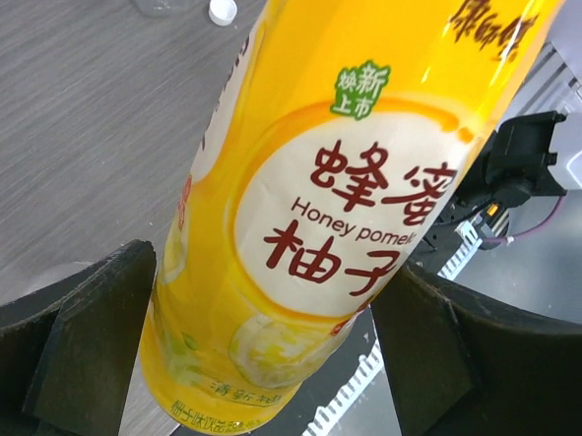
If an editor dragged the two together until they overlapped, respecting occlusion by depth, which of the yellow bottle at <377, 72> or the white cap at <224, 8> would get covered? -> the white cap
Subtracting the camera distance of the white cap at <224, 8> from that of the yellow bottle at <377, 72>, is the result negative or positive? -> negative
